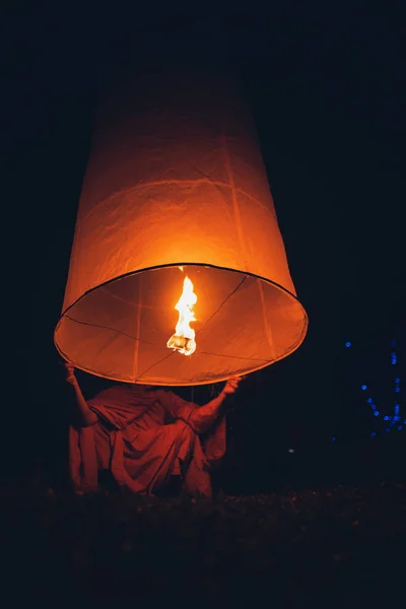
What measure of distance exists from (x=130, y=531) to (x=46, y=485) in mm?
895

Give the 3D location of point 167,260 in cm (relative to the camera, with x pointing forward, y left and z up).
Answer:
(256, 17, 21)

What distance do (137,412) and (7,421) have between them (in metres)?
1.57

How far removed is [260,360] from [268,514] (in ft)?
3.80

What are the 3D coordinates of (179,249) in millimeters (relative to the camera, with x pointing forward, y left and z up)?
(2592, 117, 271)

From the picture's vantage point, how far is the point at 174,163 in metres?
2.88

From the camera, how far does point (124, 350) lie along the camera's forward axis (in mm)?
3719

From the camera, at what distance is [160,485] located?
3.89 m

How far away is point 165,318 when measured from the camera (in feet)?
12.9

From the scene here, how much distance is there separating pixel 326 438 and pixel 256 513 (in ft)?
11.6

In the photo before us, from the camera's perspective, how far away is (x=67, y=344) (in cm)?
337

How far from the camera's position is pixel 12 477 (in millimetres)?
3361

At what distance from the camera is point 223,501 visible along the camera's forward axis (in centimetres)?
270

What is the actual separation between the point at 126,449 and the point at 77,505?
157cm

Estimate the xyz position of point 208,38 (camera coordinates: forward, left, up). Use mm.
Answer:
(3562, -38, 1792)

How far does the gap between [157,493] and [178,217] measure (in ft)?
7.17

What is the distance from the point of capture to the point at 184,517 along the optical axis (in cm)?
229

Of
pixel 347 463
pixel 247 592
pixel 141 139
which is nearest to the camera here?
pixel 247 592

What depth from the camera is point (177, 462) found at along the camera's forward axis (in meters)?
3.97

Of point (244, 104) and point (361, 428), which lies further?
point (361, 428)

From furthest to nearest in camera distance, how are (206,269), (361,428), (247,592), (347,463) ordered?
(361,428) > (347,463) > (206,269) > (247,592)

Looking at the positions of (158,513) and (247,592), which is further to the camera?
(158,513)

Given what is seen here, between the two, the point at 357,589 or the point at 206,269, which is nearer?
the point at 357,589
